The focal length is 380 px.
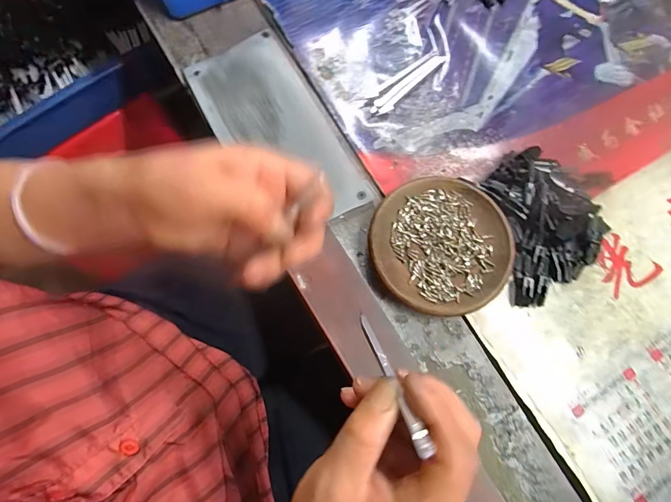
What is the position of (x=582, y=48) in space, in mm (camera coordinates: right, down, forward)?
(242, -198, 373)

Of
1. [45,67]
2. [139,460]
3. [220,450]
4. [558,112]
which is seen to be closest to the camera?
[139,460]

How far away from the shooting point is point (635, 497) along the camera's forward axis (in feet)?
0.910

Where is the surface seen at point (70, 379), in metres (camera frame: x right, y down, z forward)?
(-0.179, 0.087, 0.257)

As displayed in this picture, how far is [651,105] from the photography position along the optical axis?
0.356 m

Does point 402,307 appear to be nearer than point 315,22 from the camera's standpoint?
Yes

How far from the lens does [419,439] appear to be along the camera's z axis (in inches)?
6.92

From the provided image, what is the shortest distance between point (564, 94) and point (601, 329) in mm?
217

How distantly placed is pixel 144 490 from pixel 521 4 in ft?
1.771

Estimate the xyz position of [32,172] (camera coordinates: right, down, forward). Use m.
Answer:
(-0.209, -0.054, 0.262)

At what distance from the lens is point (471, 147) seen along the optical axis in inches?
13.68

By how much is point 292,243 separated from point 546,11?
375 mm

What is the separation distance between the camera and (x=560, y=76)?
36.3 cm

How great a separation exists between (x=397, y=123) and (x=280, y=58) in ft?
0.423

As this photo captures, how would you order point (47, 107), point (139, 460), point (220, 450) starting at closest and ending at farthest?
point (139, 460)
point (220, 450)
point (47, 107)

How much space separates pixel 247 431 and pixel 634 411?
32.0cm

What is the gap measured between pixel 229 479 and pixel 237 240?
0.193 m

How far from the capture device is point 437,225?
32.2 cm

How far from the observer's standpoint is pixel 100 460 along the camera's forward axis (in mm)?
255

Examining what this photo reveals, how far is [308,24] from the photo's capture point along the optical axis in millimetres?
382

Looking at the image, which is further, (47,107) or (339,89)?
(47,107)

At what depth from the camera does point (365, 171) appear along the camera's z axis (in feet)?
1.131

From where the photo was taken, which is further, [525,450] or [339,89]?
[339,89]
